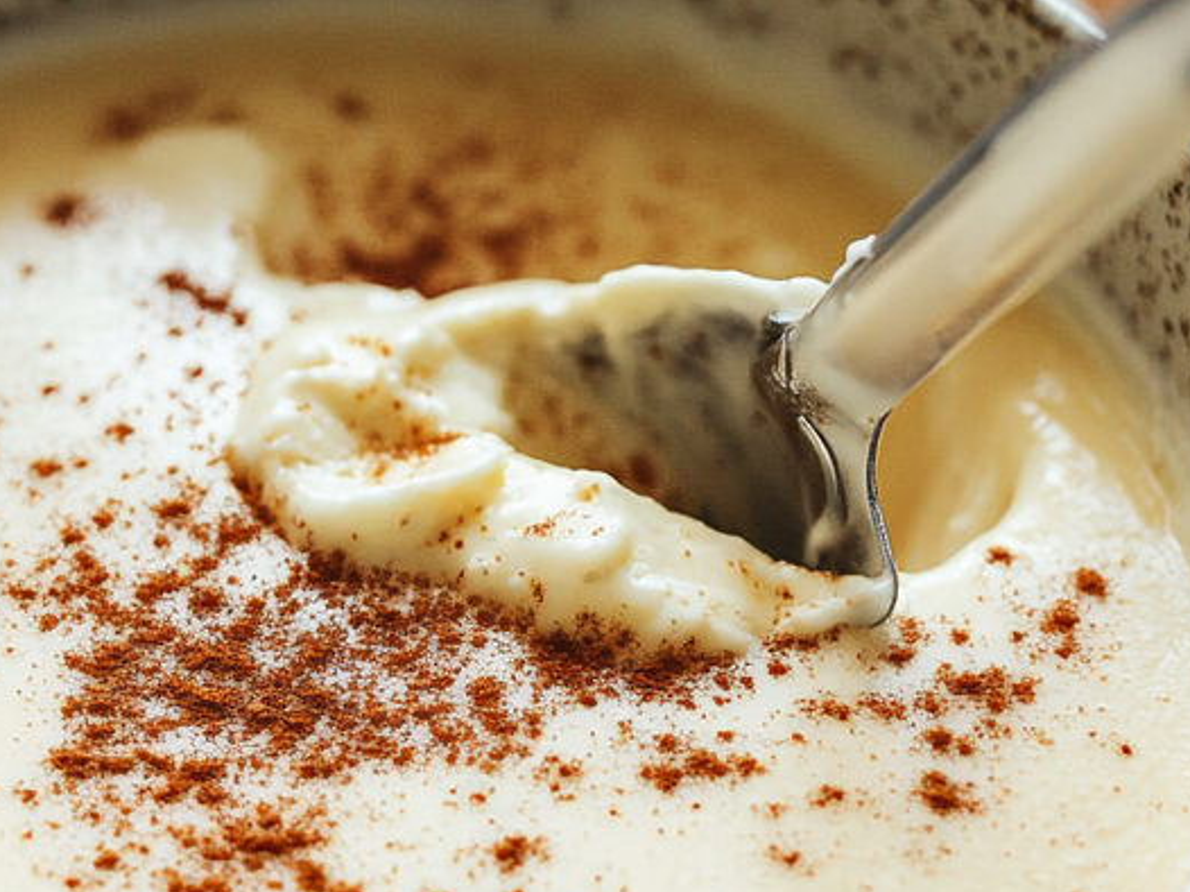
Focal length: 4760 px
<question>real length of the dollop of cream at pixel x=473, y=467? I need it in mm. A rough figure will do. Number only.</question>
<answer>49</answer>
